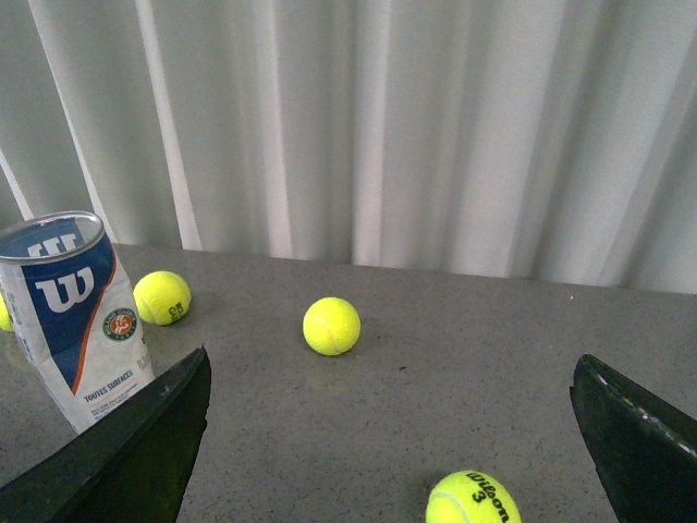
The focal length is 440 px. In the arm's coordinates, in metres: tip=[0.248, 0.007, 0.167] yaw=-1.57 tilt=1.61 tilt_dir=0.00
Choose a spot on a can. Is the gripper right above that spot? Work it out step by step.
Can: at (76, 316)
Spot straight below the gripper: below the picture
Offset right in the picture ≈ -0.202 m
Offset up in the picture ≈ 0.173 m
Picture right, in the arm's axes = (cos(yaw), sin(yaw)) = (cos(-1.57), sin(-1.57)) = (0.001, -1.000)
Picture up, in the arm's axes = (-sin(yaw), cos(yaw)) = (1.000, 0.001)
Move = offset right × picture right + offset up × picture up = -0.202 × (0.001, -1.000) + 0.173 × (1.000, 0.001) = (0.173, 0.202) m
Goal = tip + move = (0.248, 0.007) + (0.173, 0.202) = (0.421, 0.209) m
Length of the move = √(0.173² + 0.202²) = 0.266 m
Lined up (within 0.02 m)? 0.266 ≥ 0.02, so no
